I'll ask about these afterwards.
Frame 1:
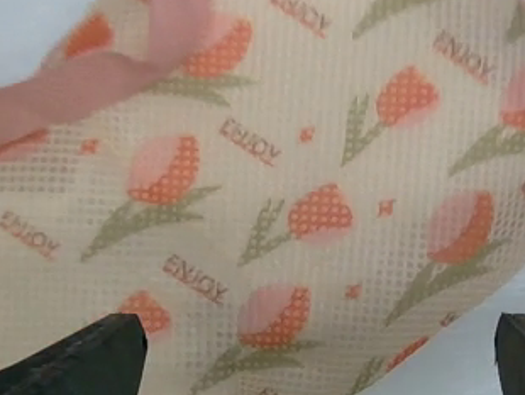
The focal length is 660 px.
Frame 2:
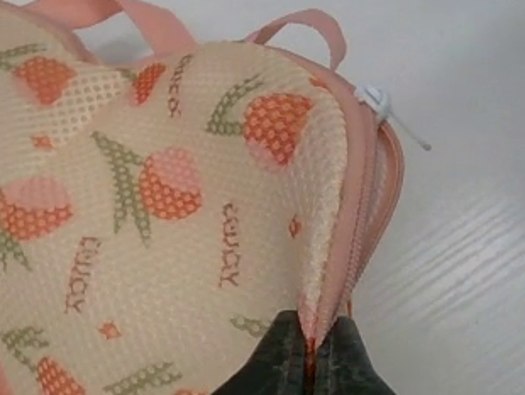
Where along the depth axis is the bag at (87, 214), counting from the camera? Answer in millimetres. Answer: 196 millimeters.
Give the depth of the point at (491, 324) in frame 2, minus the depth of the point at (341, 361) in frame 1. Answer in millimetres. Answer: 49 millimeters.
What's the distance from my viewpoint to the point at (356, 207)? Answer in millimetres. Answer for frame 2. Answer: 138 millimeters.
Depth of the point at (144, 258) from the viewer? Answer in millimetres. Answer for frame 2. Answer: 184 millimeters.
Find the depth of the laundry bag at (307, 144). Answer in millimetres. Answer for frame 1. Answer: 228 millimeters.
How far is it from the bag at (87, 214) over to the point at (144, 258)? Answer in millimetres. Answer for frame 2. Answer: 25 millimeters.
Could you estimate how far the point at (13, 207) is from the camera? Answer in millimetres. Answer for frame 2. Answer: 208 millimeters.
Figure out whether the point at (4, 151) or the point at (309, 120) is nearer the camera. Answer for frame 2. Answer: The point at (309, 120).
